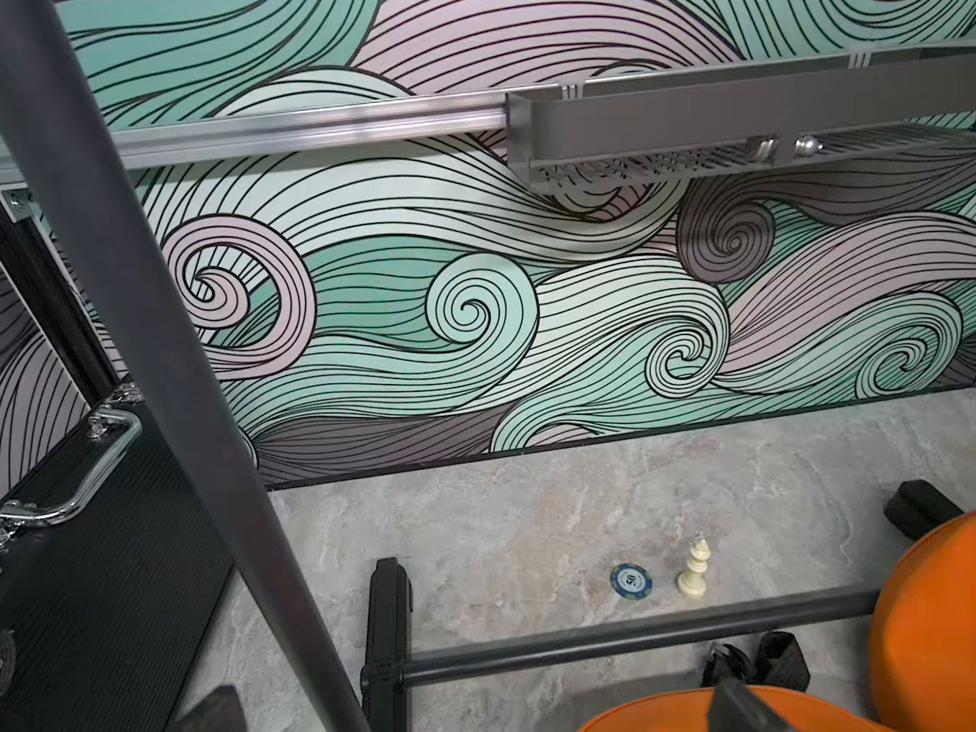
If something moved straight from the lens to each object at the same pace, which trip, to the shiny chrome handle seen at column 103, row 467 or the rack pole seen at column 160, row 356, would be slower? the shiny chrome handle
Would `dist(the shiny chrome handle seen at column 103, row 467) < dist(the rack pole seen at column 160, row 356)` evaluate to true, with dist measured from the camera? no
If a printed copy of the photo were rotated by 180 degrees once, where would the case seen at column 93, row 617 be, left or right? right
